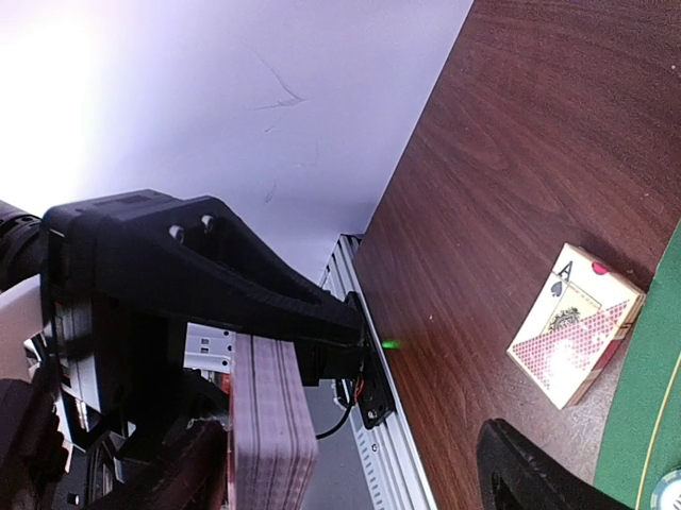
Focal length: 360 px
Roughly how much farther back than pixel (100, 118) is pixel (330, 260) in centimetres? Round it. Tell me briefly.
Something like 26 centimetres.
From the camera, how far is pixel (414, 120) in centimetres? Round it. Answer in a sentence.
The camera is 48 centimetres from pixel (414, 120).
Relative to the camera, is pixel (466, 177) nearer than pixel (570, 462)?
No
